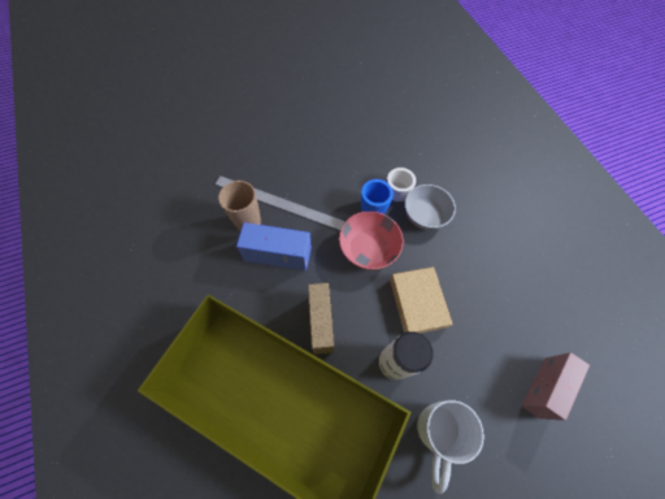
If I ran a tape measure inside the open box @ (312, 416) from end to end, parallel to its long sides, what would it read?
Roughly 33 centimetres
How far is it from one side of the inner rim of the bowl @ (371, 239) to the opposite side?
Roughly 11 centimetres
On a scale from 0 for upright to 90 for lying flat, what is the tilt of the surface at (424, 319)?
Roughly 90 degrees
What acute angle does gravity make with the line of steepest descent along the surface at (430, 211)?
Roughly 90 degrees
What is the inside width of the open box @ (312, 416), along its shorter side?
Roughly 15 centimetres
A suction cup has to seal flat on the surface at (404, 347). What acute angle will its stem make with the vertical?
Roughly 1 degree
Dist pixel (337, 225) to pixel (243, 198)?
Roughly 18 centimetres
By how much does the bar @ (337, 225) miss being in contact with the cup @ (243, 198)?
Roughly 3 centimetres
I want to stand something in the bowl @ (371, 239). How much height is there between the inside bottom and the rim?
Roughly 4 centimetres
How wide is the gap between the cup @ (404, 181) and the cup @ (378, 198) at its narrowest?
Roughly 1 centimetre
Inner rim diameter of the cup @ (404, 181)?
Roughly 4 centimetres
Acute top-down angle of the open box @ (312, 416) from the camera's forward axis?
Roughly 64 degrees
